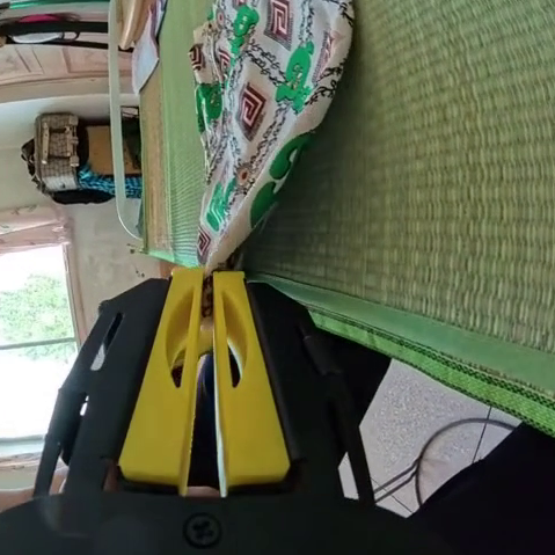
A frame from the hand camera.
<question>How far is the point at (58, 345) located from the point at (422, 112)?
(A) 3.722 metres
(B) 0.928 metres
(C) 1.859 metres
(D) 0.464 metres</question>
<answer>A</answer>
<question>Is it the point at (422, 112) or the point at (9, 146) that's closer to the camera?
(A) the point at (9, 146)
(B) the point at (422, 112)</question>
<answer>B</answer>
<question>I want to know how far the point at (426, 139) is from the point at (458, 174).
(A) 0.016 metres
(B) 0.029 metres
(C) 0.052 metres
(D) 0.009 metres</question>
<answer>B</answer>
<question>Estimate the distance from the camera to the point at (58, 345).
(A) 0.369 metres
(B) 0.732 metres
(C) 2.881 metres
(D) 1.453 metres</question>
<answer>C</answer>
